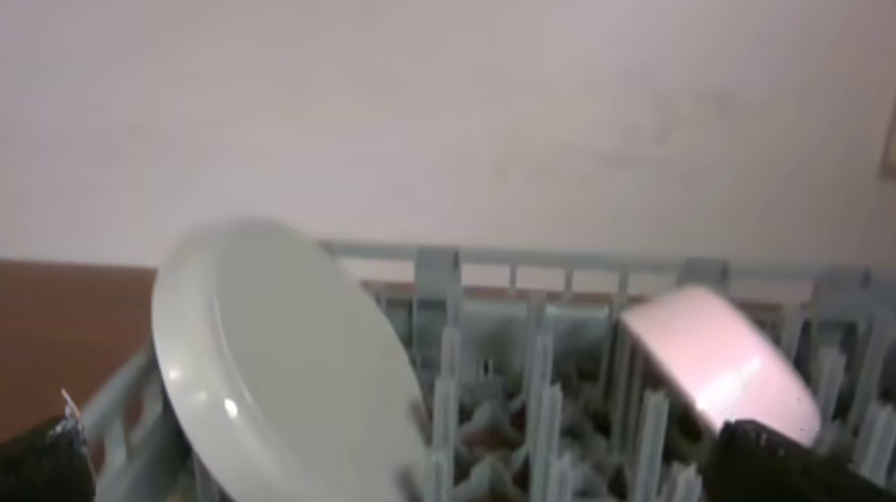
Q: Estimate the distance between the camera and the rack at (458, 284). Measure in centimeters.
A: about 48.0 centimeters
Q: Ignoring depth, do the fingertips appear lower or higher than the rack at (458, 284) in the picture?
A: lower
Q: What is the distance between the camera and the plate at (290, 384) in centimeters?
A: about 29.1 centimeters
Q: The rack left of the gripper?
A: nope
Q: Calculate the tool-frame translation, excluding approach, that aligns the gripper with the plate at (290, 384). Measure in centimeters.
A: 5.0 centimeters left, 12.0 centimeters down
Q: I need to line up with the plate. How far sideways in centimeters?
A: 5.0 centimeters left
